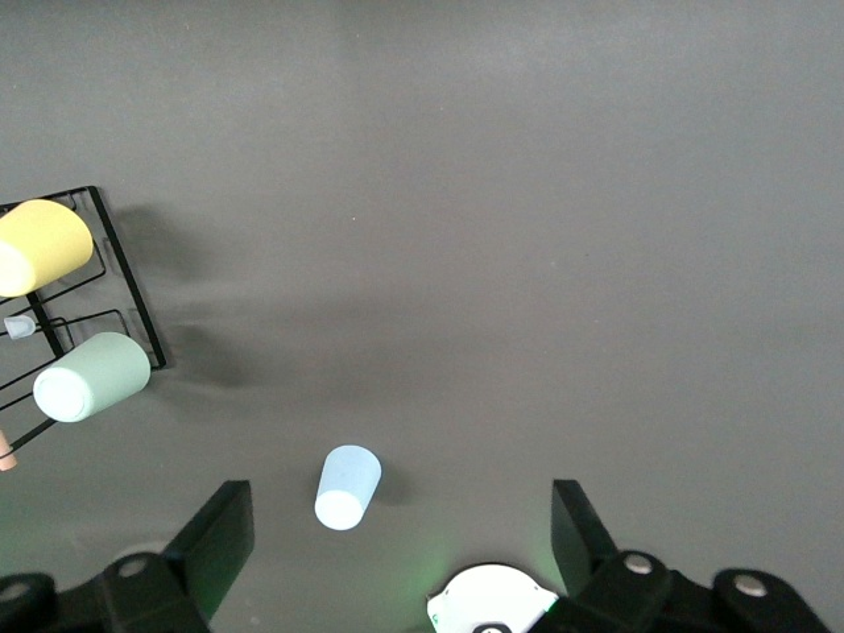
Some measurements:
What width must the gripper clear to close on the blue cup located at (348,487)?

Roughly 6.6 cm.

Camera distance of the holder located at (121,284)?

Roughly 60.7 cm.

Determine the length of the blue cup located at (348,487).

Roughly 11.1 cm.

